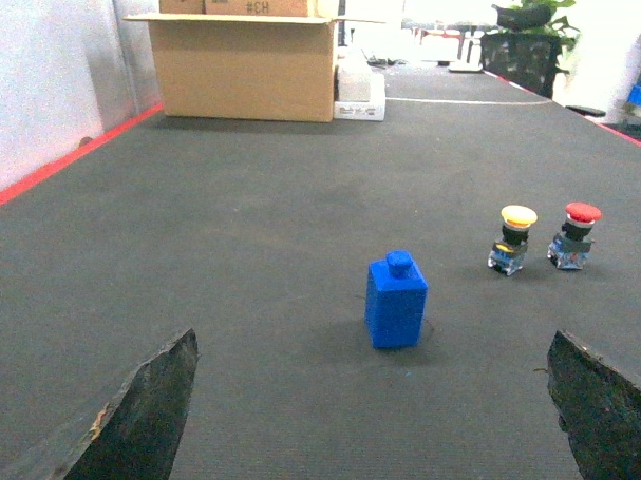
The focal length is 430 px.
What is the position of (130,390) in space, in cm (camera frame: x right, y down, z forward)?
(-3.3, 2.7, 7.5)

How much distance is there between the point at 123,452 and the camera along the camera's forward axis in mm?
69

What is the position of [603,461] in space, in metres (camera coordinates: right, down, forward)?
(0.057, 0.045, 0.083)

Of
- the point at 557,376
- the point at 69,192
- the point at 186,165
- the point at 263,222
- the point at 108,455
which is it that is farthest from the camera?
the point at 186,165

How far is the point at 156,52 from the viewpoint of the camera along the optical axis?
108.9 cm

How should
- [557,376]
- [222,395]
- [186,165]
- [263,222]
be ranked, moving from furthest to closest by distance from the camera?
[186,165], [263,222], [222,395], [557,376]

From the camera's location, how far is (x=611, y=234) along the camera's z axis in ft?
2.00

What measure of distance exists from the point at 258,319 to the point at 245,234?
19.0cm

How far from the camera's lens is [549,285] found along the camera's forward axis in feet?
1.62

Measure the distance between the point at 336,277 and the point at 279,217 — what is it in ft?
0.60

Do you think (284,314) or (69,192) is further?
(69,192)

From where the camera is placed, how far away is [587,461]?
8.8cm

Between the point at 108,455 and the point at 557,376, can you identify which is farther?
the point at 557,376

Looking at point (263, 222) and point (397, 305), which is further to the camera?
point (263, 222)

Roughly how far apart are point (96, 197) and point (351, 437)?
0.60 meters

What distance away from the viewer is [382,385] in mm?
366

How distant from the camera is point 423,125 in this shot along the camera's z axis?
116.5 centimetres

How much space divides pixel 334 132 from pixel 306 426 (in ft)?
2.81

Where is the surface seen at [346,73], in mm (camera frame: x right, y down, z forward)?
(71, -444, 1151)

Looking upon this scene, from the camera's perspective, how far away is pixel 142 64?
124.5 cm

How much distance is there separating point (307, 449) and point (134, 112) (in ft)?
3.77

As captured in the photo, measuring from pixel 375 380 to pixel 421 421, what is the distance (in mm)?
54

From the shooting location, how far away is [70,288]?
0.49 meters
